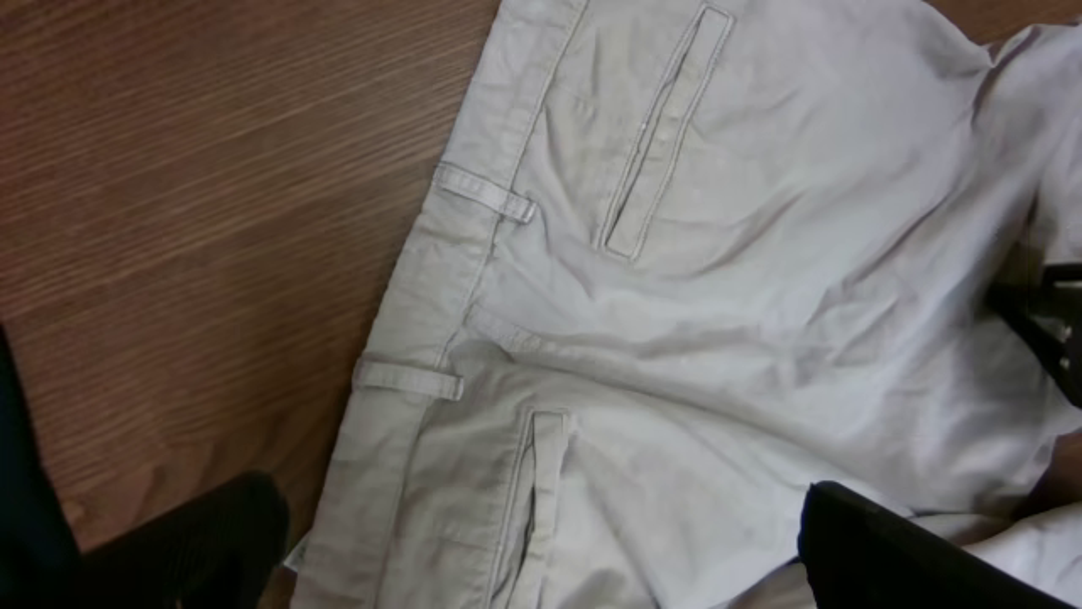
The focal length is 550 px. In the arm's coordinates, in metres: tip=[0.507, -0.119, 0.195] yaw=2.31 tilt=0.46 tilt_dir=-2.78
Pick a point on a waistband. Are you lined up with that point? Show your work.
Waistband: pixel (448, 279)
Spot straight below the gripper: (473, 357)
Offset right in the picture ≈ -0.013 m
Offset up in the picture ≈ 0.041 m
Picture right, in the arm's axes = (cos(yaw), sin(yaw)) = (cos(2.31), sin(2.31)) = (-0.674, 0.739)
Picture up, in the arm's axes = (-sin(yaw), cos(yaw)) = (-0.739, -0.674)
Move = offset right · picture right + offset up · picture up = -0.013 · (-0.674, 0.739) + 0.041 · (-0.739, -0.674) = (-0.022, -0.037) m
New position = tip + move = (0.507, -0.119) + (-0.022, -0.037) = (0.485, -0.156) m
Distance to move = √((-0.022)² + (-0.037)²) = 0.043 m
Lined up (within 0.02 m)? 0.043 ≥ 0.02, so no
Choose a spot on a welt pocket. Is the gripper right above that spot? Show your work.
Welt pocket: pixel (660, 136)
Spot straight below the gripper: (473, 357)
Offset right in the picture ≈ 0.103 m
Offset up in the picture ≈ 0.122 m
Picture right, in the arm's axes = (cos(yaw), sin(yaw)) = (cos(2.31), sin(2.31)) = (-0.674, 0.739)
Picture up, in the arm's axes = (-sin(yaw), cos(yaw)) = (-0.739, -0.674)
Move = offset right · picture right + offset up · picture up = 0.103 · (-0.674, 0.739) + 0.122 · (-0.739, -0.674) = (-0.160, -0.006) m
New position = tip + move = (0.507, -0.119) + (-0.160, -0.006) = (0.347, -0.125) m
Distance to move = √((-0.160)² + (-0.006)²) = 0.160 m
Lined up (within 0.02 m)? 0.160 ≥ 0.02, so no
